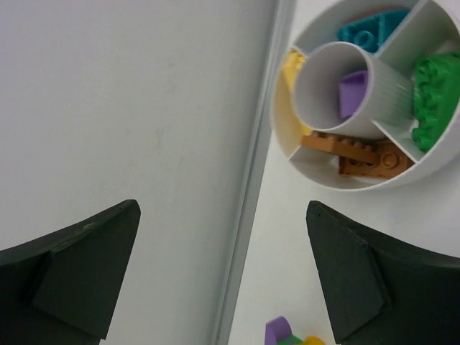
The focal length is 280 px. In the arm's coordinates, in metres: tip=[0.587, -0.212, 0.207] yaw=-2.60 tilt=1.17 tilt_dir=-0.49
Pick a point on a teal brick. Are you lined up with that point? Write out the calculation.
Teal brick: pixel (366, 30)
Going straight down, the gripper lands at: (386, 194)
Gap right in the image ~ 0.016 m (as if seen from straight overhead; perspective puts the point's pixel left of the landing spot)
Gap up in the image ~ 0.137 m
Image right, in the arm's axes = (cos(yaw), sin(yaw)) = (cos(-2.60), sin(-2.60)) = (-0.857, -0.516)
Image up, in the arm's axes = (-sin(yaw), cos(yaw)) = (0.516, -0.857)
Move = gap right * image right + gap up * image up = 0.016 * (-0.857, -0.516) + 0.137 * (0.516, -0.857) = (0.057, -0.126) m
Target = tip + move = (0.587, -0.212) + (0.057, -0.126) = (0.644, -0.338) m
Length of the move = sqrt(0.057**2 + (-0.126)**2) = 0.138 m
Lined up (within 0.02 m)? 0.138 >= 0.02, so no
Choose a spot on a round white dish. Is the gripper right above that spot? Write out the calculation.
Round white dish: pixel (359, 188)
Going straight down, the gripper lands at: (386, 194)
Gap right in the image ~ 0.019 m (as if seen from straight overhead; perspective puts the point's pixel left of the landing spot)
Gap up in the image ~ 0.008 m
Image right, in the arm's axes = (cos(yaw), sin(yaw)) = (cos(-2.60), sin(-2.60)) = (-0.857, -0.516)
Image up, in the arm's axes = (-sin(yaw), cos(yaw)) = (0.516, -0.857)
Move = gap right * image right + gap up * image up = 0.019 * (-0.857, -0.516) + 0.008 * (0.516, -0.857) = (-0.012, -0.017) m
Target = tip + move = (0.587, -0.212) + (-0.012, -0.017) = (0.575, -0.229) m
Length of the move = sqrt((-0.012)**2 + (-0.017)**2) = 0.021 m
Lined up (within 0.02 m)? 0.021 >= 0.02, so no
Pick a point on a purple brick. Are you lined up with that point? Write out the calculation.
Purple brick: pixel (352, 93)
Going straight down, the gripper lands at: (386, 194)
Gap right in the image ~ 0.009 m (as if seen from straight overhead; perspective puts the point's pixel left of the landing spot)
Gap up in the image ~ 0.083 m
Image right, in the arm's axes = (cos(yaw), sin(yaw)) = (cos(-2.60), sin(-2.60)) = (-0.857, -0.516)
Image up, in the arm's axes = (-sin(yaw), cos(yaw)) = (0.516, -0.857)
Move = gap right * image right + gap up * image up = 0.009 * (-0.857, -0.516) + 0.083 * (0.516, -0.857) = (0.035, -0.076) m
Target = tip + move = (0.587, -0.212) + (0.035, -0.076) = (0.622, -0.288) m
Length of the move = sqrt(0.035**2 + (-0.076)**2) = 0.084 m
Lined up (within 0.02 m)? 0.084 >= 0.02, so no
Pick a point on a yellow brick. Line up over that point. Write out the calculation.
Yellow brick: pixel (290, 68)
Going straight down, the gripper lands at: (386, 194)
Gap right in the image ~ -0.029 m
Gap up in the image ~ 0.109 m
Image right, in the arm's axes = (cos(yaw), sin(yaw)) = (cos(-2.60), sin(-2.60)) = (-0.857, -0.516)
Image up, in the arm's axes = (-sin(yaw), cos(yaw)) = (0.516, -0.857)
Move = gap right * image right + gap up * image up = -0.029 * (-0.857, -0.516) + 0.109 * (0.516, -0.857) = (0.081, -0.078) m
Target = tip + move = (0.587, -0.212) + (0.081, -0.078) = (0.668, -0.290) m
Length of the move = sqrt(0.081**2 + (-0.078)**2) = 0.112 m
Lined up before moving (within 0.02 m)? 0.112 >= 0.02, so no
